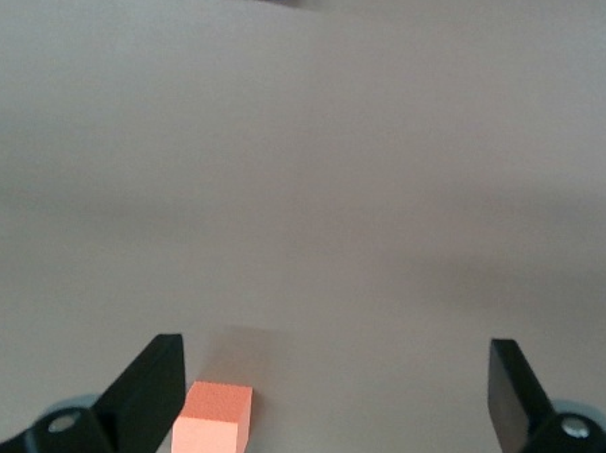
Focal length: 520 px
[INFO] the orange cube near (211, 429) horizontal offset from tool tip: Left: 5 inches.
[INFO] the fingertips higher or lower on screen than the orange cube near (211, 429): Higher.
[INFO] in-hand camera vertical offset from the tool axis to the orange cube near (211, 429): Down: 9 inches.
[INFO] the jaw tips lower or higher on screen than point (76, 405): Higher.
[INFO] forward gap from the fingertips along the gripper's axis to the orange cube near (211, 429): 12 inches.
